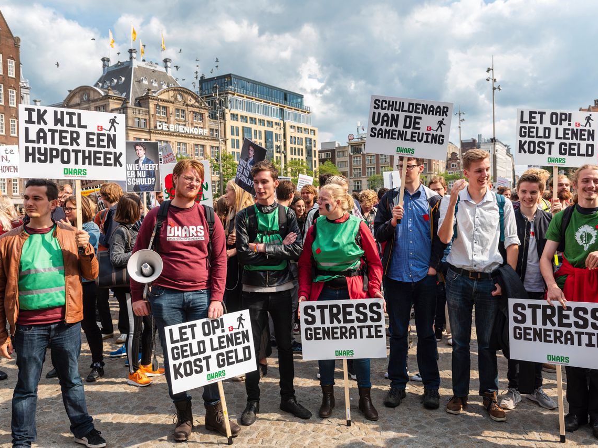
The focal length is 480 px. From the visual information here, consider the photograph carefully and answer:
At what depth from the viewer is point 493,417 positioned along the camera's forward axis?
470 cm

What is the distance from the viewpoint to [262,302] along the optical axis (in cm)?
485

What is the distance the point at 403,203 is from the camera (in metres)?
5.23

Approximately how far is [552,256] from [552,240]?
16 centimetres

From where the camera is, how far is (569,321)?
433cm

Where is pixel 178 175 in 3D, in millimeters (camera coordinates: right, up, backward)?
(-1103, 446, -4376)

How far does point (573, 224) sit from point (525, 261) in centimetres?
97

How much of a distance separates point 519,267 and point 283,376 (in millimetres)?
2881

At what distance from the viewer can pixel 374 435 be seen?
4448 millimetres

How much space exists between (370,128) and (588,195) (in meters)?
2.36

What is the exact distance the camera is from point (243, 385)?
584 cm

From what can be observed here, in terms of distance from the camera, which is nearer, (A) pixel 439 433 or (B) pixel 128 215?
(A) pixel 439 433

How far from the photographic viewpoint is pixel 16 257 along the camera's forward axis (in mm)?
3946

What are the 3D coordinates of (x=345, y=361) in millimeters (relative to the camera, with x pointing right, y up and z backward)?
(453, -1354, -4710)

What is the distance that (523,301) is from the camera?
176 inches

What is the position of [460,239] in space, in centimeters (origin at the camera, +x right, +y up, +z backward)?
(161, -15, -480)

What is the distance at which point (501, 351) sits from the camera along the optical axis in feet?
24.2

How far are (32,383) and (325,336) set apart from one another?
8.57 feet

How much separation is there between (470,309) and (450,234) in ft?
2.66
